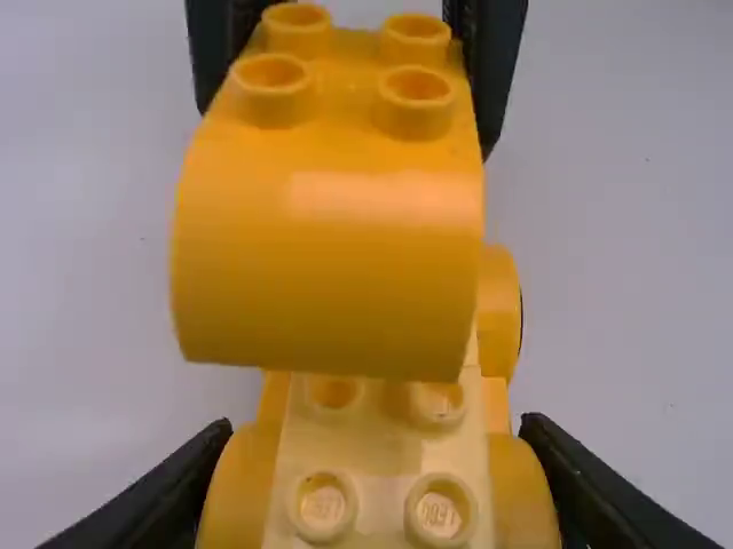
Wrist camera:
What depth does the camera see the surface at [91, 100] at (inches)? approximately 7.4 in
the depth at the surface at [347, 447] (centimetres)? approximately 6.7 cm
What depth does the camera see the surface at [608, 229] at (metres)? approximately 0.150 m
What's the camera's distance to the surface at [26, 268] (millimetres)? approximately 136 mm
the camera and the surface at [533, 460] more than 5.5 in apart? nope
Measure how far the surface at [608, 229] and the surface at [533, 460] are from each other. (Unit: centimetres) approximately 10.5 cm
